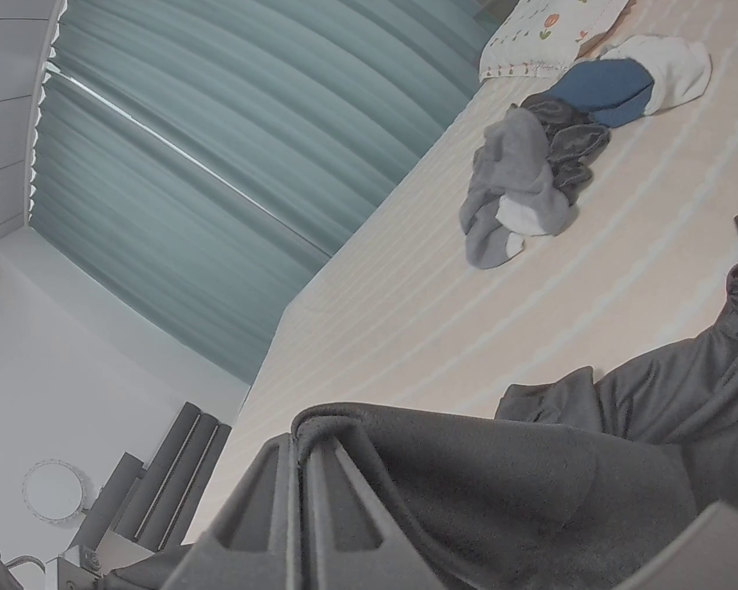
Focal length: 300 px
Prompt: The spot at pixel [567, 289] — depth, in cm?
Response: 34.7 centimeters.

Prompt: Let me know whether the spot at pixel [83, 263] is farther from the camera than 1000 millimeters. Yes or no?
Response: yes

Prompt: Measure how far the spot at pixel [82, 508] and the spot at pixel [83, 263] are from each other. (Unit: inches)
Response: Around 83.9 inches.

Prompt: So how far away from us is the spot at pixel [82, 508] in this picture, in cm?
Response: The depth is 129.6 centimeters.

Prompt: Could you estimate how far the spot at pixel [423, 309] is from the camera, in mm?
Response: Roughly 583 millimeters from the viewpoint.

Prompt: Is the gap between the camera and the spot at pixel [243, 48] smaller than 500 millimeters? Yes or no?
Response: no

